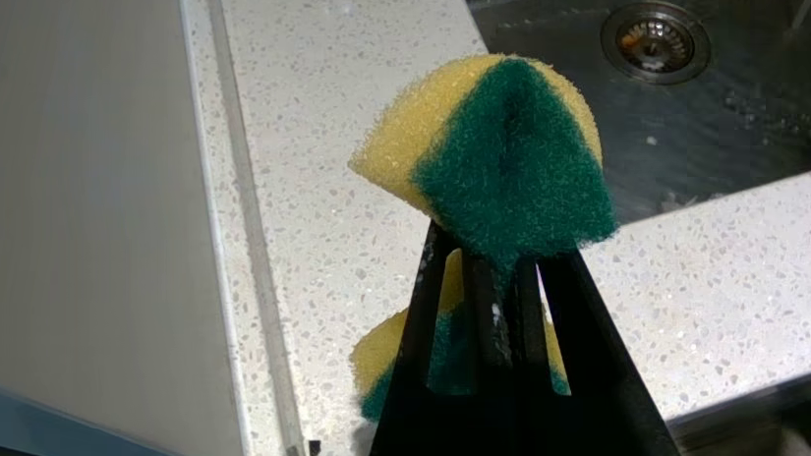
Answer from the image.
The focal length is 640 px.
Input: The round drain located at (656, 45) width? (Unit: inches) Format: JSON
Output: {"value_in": 4.6}
